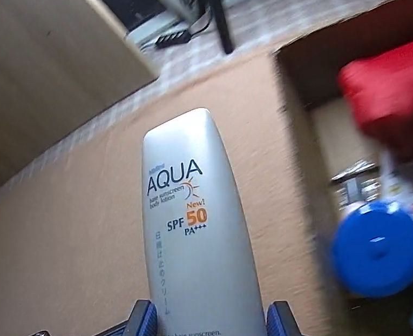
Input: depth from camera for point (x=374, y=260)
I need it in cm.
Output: around 14.5 centimetres
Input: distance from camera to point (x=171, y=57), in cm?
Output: around 46.2 centimetres
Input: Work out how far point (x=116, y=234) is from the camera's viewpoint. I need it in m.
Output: around 0.333 metres
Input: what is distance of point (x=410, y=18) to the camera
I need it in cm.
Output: around 19.6 centimetres
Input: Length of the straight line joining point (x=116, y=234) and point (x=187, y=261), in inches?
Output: around 9.6 inches
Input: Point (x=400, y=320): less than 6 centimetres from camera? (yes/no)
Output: no
